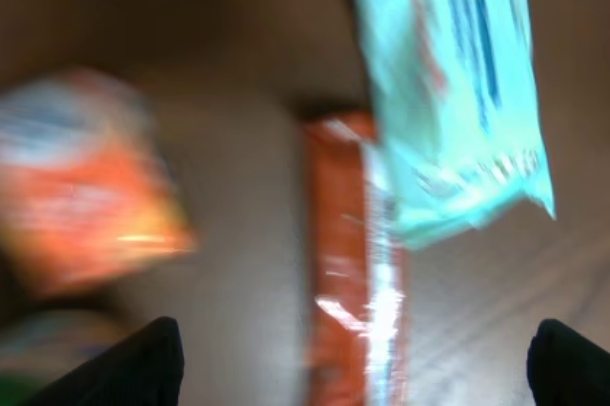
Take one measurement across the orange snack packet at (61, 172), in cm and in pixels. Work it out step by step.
Physical size ~ 8.1 cm
Edges: (27, 84), (103, 280)
Size in the image = sqrt((103 - 27)**2 + (280 - 84)**2) = 210 px
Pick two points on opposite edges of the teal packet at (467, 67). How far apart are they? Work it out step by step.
Physical size ~ 7.2 cm
Edges: (372, 88), (531, 54)
Size in the image = sqrt((531 - 372)**2 + (88 - 54)**2) = 163 px
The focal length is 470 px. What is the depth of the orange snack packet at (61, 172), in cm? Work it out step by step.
Depth = focal length * physical size / size in the image = 470 * 8.1 / 210 = 18.1 cm
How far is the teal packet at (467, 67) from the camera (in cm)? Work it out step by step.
Depth = focal length * physical size / size in the image = 470 * 7.2 / 163 = 20.8 cm
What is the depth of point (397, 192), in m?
0.204
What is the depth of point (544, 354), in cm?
8.8
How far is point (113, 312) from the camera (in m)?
0.211
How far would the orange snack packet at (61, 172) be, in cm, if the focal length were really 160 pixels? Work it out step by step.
Depth = focal length * physical size / size in the image = 160 * 8.1 / 210 = 6.2 cm
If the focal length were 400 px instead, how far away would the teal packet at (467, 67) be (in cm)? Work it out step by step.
Depth = focal length * physical size / size in the image = 400 * 7.2 / 163 = 17.7 cm
